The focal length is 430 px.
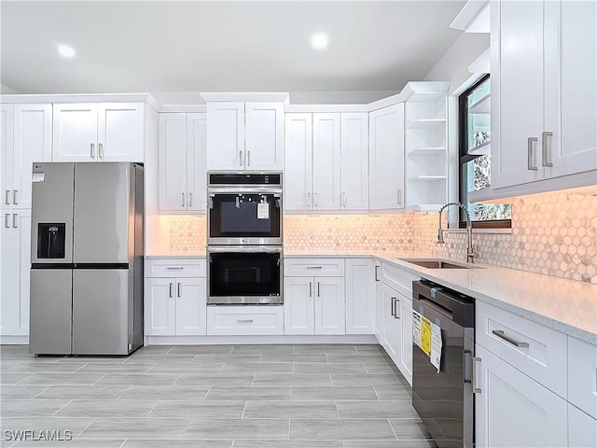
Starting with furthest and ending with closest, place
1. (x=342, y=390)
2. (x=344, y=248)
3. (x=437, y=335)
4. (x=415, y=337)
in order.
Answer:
1. (x=344, y=248)
2. (x=342, y=390)
3. (x=415, y=337)
4. (x=437, y=335)

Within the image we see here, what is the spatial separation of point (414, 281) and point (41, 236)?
3.42m

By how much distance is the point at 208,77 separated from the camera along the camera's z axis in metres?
4.53

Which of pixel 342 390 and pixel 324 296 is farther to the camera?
pixel 324 296

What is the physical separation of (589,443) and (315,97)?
4.47m

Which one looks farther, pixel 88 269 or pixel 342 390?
pixel 88 269

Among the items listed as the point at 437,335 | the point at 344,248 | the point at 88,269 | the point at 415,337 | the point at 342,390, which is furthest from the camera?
the point at 344,248

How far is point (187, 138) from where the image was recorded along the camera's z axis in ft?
15.1

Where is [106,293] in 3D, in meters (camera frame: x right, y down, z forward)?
(-1.77, 0.64, 3.92)

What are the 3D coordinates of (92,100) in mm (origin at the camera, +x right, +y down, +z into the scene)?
(-2026, -1218, 4195)

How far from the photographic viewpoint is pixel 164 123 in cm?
459

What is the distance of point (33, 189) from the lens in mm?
3980

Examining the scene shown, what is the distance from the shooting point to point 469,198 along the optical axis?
2.43m

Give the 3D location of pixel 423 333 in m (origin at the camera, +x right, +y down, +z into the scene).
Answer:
(0.66, 0.58, 2.24)

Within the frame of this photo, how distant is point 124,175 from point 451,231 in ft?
9.83

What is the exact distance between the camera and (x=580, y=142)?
57.0 inches

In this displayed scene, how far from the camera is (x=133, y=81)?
4691 millimetres

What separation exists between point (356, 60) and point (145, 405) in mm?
3422

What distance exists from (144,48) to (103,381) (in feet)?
9.37

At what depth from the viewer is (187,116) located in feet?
15.1

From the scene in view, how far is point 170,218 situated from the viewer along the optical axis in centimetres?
486

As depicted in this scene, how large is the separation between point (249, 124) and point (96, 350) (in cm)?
259

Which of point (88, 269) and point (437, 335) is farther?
point (88, 269)
